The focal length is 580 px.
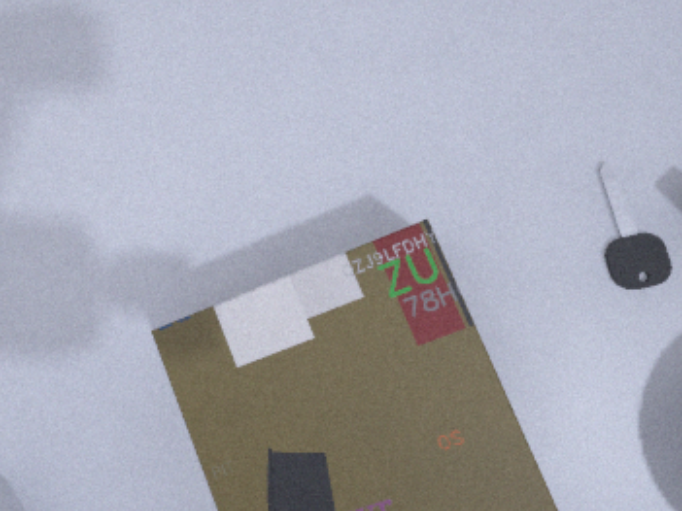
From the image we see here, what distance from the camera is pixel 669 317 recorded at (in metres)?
0.256

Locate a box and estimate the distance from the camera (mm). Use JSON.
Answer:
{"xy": [362, 399], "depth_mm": 214}

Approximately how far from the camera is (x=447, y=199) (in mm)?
258

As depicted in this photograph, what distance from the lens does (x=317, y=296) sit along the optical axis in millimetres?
215

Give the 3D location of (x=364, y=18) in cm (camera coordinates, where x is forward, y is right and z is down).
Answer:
(26.1, 0.9, -10.5)

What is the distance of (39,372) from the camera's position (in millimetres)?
259

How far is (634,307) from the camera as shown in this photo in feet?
0.840

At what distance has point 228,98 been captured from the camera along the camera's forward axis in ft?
0.856

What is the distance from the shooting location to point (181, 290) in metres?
0.259

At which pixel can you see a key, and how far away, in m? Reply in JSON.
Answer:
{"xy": [632, 243], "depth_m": 0.254}

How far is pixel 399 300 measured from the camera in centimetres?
21.5
